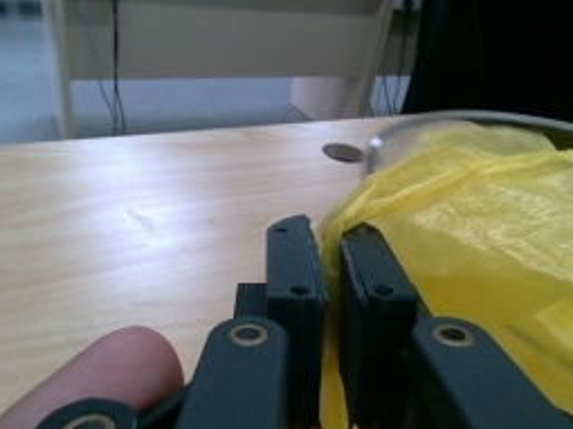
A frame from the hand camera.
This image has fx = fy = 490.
Between the spot at pixel (419,394) and the spot at pixel (475,50), which is nearer the lens?
Answer: spot at pixel (419,394)
Between the spot at pixel (106,391) and the spot at pixel (1,124), which is nearer the lens?
Answer: spot at pixel (106,391)
Between the spot at pixel (329,151) and the spot at pixel (39,86), which is nearer the lens?
Answer: spot at pixel (329,151)
Find the distance between the spot at pixel (59,266) and the camera. Give it in centimetres. Number only.
Answer: 31.9
